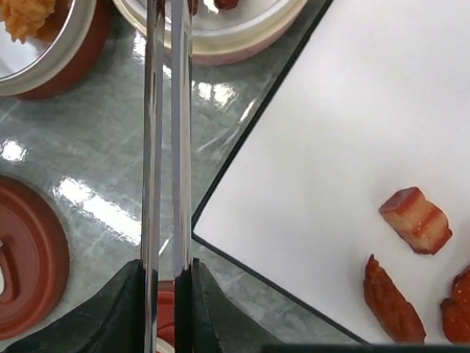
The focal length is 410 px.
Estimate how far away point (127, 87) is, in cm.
26.1
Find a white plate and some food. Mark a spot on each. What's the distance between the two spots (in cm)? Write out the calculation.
White plate: pixel (389, 104), depth ≈ 23.0 cm
Food: pixel (417, 219), depth ≈ 22.3 cm
Offset across the image ≈ 6.6 cm
Depth offset = 23.0 - 22.3 = 0.7 cm
Distance = sqrt(offset across the image^2 + depth offset^2) = sqrt(6.6^2 + 0.7^2) = 6.6 cm
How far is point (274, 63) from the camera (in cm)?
24.6
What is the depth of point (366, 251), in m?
0.244
